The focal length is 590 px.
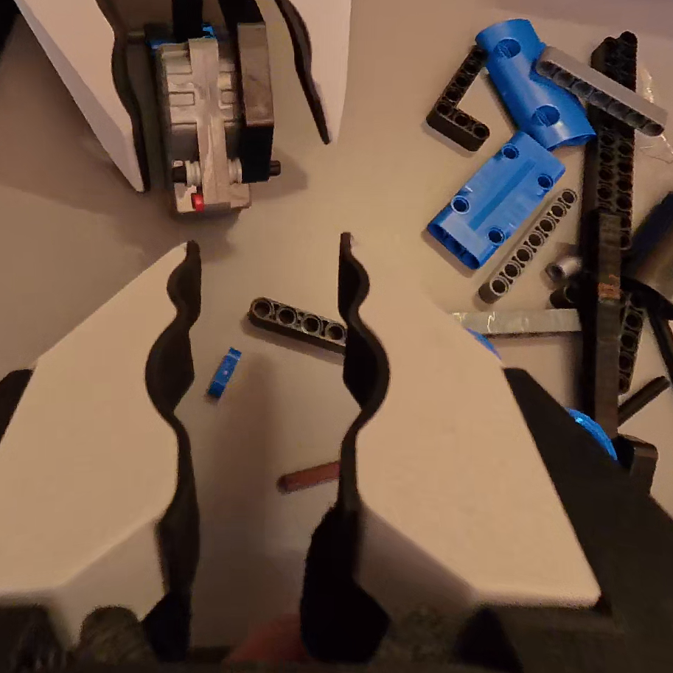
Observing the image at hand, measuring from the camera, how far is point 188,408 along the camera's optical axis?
17.6 cm

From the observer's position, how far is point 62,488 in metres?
0.07

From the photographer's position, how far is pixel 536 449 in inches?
3.30

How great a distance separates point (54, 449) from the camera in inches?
2.97

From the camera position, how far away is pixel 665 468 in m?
0.21

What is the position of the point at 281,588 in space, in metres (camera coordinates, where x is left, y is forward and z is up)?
(0.017, 0.170, -0.070)

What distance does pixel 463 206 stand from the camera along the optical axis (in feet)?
0.70

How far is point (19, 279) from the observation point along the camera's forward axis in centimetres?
17.3

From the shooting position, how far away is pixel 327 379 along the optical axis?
190 millimetres

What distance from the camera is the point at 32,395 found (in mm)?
83
